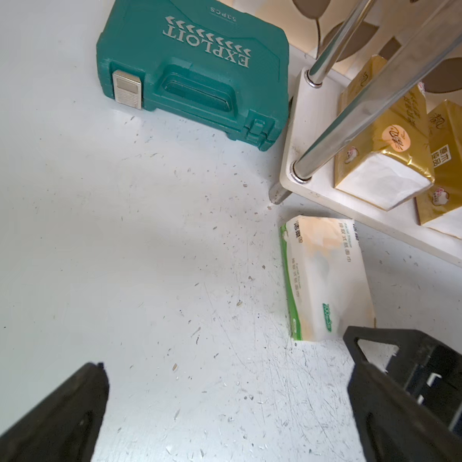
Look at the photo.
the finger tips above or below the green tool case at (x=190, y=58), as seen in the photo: below
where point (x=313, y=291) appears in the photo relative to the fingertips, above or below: above
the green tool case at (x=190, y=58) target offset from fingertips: 49mm left, 122mm up, 318mm forward
